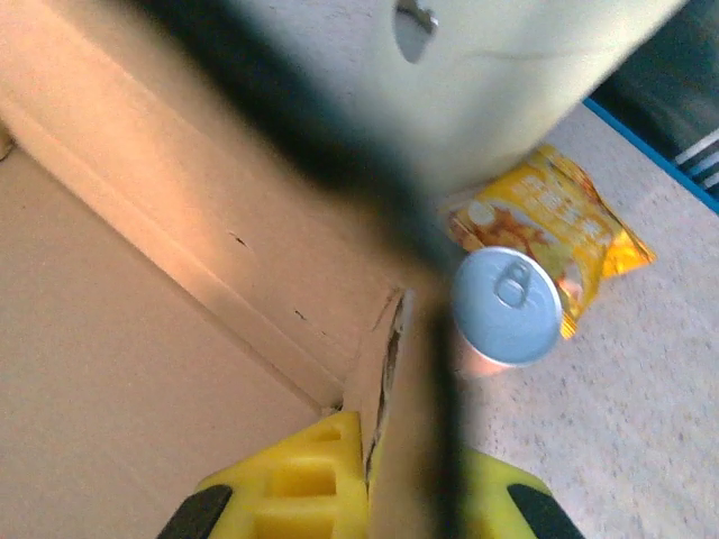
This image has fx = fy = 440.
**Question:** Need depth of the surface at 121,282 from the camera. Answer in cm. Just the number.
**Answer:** 27.9

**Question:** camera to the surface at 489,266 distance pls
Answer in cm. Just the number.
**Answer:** 27.6

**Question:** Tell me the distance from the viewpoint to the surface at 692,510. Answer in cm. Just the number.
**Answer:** 31.3

